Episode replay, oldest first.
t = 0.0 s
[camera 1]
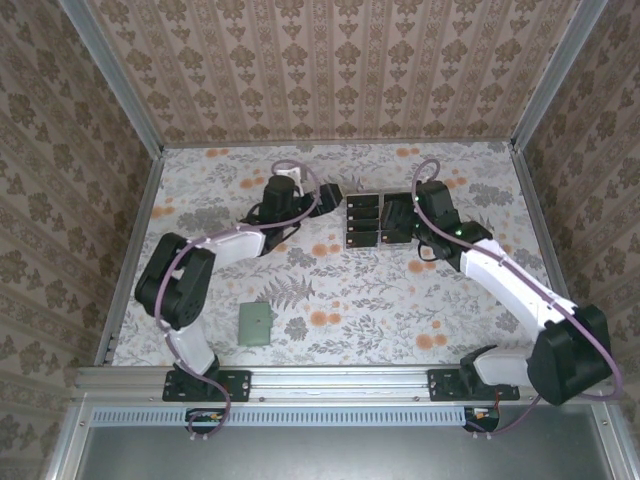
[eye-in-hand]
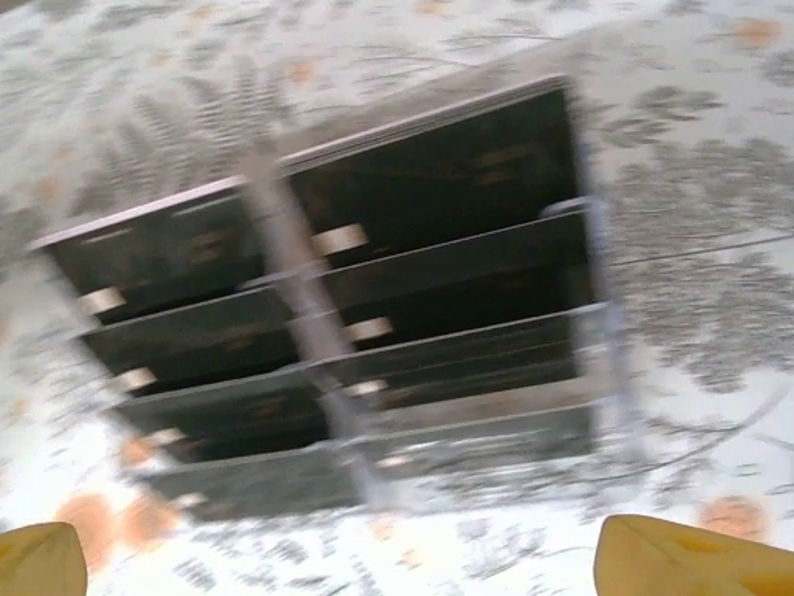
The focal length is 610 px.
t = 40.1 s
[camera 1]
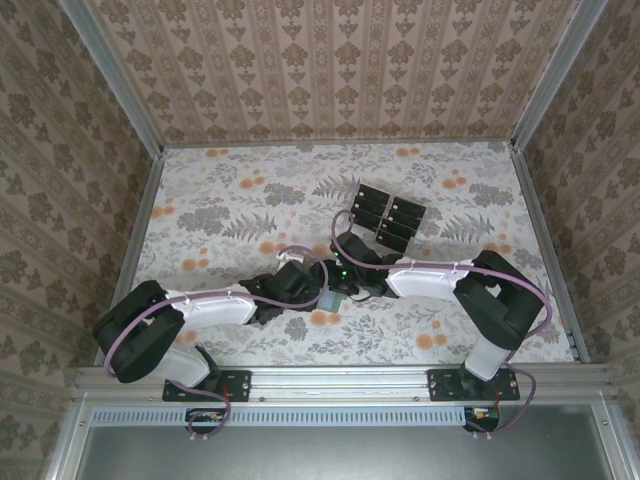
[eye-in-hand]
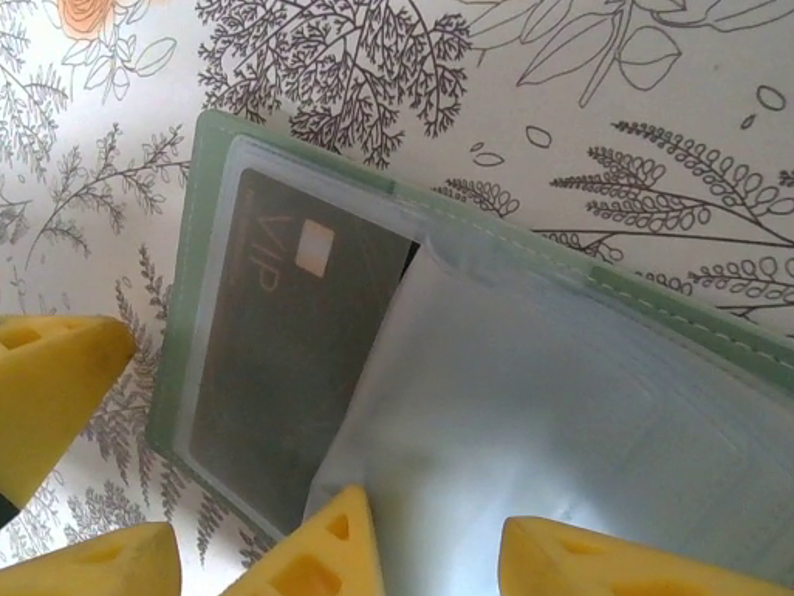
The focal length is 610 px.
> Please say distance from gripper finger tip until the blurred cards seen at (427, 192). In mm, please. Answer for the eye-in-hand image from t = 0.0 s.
118
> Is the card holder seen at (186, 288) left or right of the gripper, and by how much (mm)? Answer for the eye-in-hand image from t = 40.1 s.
left: 41
